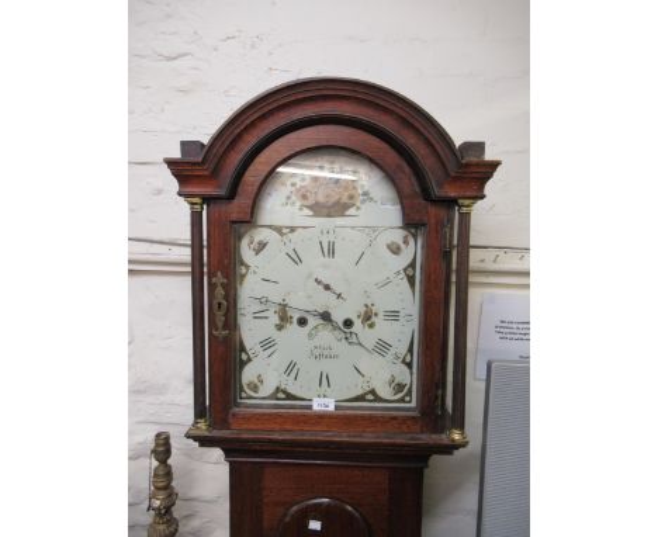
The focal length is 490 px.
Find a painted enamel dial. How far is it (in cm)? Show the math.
Pixel: (329, 290)
Edge pixels: (326, 397), (332, 149)
Span in pixels = sqrt((332 - 326)^2 + (397 - 149)^2) = 248 px
Actual span: about 41.5 cm
Depth = focal length * actual span / span in pixels = 490 * 41.5 / 248 = 82.0 cm
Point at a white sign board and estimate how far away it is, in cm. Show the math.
Pixel: (502, 329)
Edge pixels: (482, 380), (513, 294)
Span in pixels = sqrt((513 - 482)^2 + (380 - 294)^2) = 91 px
Actual span: about 20.2 cm
Depth = focal length * actual span / span in pixels = 490 * 20.2 / 91 = 108.8 cm
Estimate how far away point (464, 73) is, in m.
1.071
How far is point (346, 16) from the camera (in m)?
1.072
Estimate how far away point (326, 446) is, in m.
0.813
